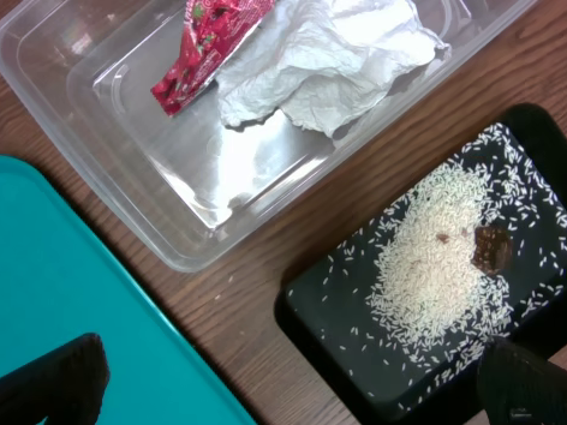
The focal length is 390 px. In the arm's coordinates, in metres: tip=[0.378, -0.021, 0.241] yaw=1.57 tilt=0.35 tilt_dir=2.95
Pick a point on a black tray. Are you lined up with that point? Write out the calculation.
Black tray: pixel (551, 325)
Spot straight below the gripper: (272, 230)
Offset right in the picture ≈ 0.250 m
Offset up in the picture ≈ -0.085 m
Picture right, in the arm's axes = (cos(yaw), sin(yaw)) = (cos(1.57), sin(1.57)) = (0.001, 1.000)
Picture up, in the arm's axes = (-sin(yaw), cos(yaw)) = (-1.000, 0.001)
Move = offset right * picture right + offset up * picture up = 0.250 * (0.001, 1.000) + (-0.085) * (-1.000, 0.001) = (0.085, 0.250) m
Goal = tip + move = (0.378, -0.021) + (0.085, 0.250) = (0.463, 0.229) m
Distance to move = sqrt(0.085^2 + 0.250^2) = 0.264 m
Lined up (within 0.02 m)? 0.264 >= 0.02, so no
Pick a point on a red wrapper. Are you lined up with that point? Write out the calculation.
Red wrapper: pixel (220, 19)
Spot straight below the gripper: (272, 230)
Offset right in the picture ≈ -0.039 m
Offset up in the picture ≈ 0.160 m
Picture right, in the arm's axes = (cos(yaw), sin(yaw)) = (cos(1.57), sin(1.57)) = (0.001, 1.000)
Picture up, in the arm's axes = (-sin(yaw), cos(yaw)) = (-1.000, 0.001)
Move = offset right * picture right + offset up * picture up = -0.039 * (0.001, 1.000) + 0.160 * (-1.000, 0.001) = (-0.160, -0.039) m
Goal = tip + move = (0.378, -0.021) + (-0.160, -0.039) = (0.218, -0.060) m
Distance to move = sqrt((-0.160)^2 + (-0.039)^2) = 0.165 m
Lined up (within 0.02 m)? 0.165 >= 0.02, so no
